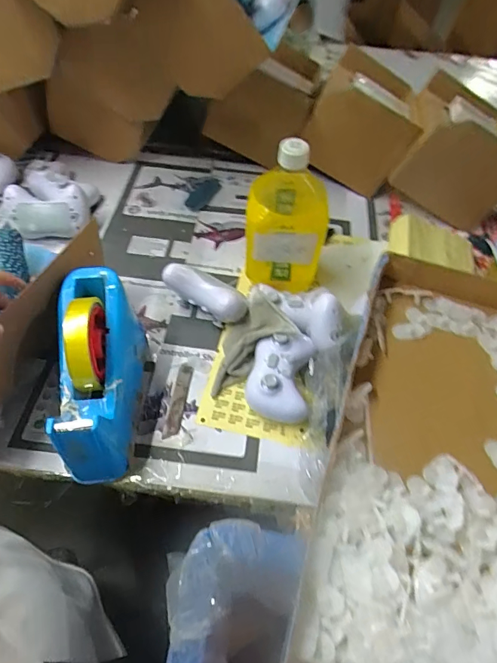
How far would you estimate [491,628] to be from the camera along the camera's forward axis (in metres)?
0.273

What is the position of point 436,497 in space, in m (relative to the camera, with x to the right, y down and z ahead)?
(0.145, 0.127, 0.320)

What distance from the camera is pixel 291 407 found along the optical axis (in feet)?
1.482

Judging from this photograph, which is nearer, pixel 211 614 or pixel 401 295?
pixel 211 614

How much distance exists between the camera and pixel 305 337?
49.4 centimetres

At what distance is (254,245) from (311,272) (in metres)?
0.092

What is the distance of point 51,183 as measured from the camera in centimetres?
64.0

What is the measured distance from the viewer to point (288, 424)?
46.7cm

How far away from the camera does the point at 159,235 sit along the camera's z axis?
25.51 inches

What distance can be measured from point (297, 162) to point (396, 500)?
34.4 centimetres

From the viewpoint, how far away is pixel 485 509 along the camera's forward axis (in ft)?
1.046

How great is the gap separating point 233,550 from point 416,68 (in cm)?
129.3

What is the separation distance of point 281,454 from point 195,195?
46.0cm

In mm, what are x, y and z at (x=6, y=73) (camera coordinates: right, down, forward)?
(-321, -342, 554)

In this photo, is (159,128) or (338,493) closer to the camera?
(338,493)

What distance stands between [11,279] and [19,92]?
37.1 cm

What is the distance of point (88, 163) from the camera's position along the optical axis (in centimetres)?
73.2

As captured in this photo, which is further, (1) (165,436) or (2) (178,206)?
(2) (178,206)

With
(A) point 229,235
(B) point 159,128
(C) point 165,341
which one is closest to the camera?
(C) point 165,341

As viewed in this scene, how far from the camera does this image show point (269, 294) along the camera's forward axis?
52.1 centimetres

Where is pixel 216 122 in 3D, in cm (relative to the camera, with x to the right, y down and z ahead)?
(-5.6, -36.9, 73.8)

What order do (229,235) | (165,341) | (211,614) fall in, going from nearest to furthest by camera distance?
(211,614)
(165,341)
(229,235)

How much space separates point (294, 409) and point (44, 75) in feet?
1.762
